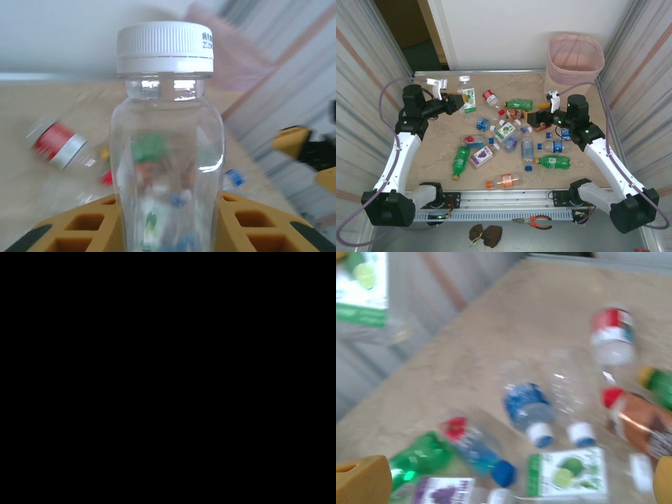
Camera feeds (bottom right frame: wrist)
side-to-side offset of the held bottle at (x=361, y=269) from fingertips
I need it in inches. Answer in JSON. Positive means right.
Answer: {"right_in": -5.6}
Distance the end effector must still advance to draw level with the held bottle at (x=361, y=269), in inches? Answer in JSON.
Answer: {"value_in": 7.4}
